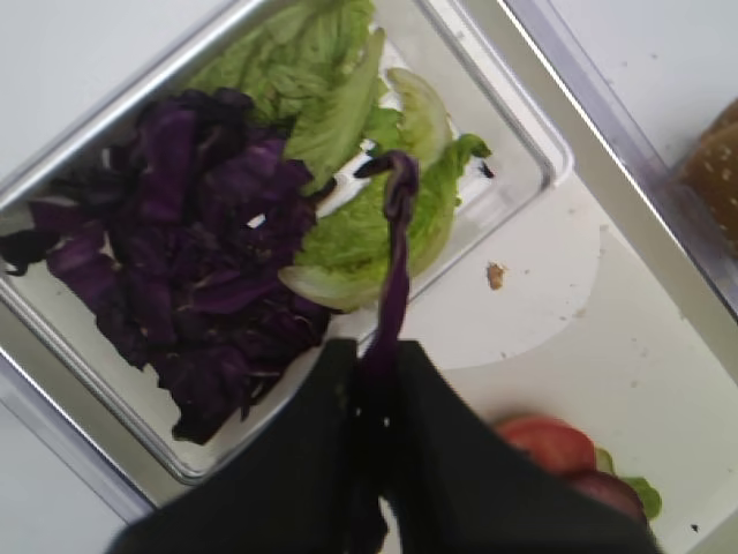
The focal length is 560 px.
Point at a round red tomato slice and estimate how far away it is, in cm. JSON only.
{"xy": [555, 444], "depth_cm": 25.1}
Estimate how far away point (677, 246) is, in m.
0.274
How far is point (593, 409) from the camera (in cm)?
28.5
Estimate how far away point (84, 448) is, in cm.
26.2
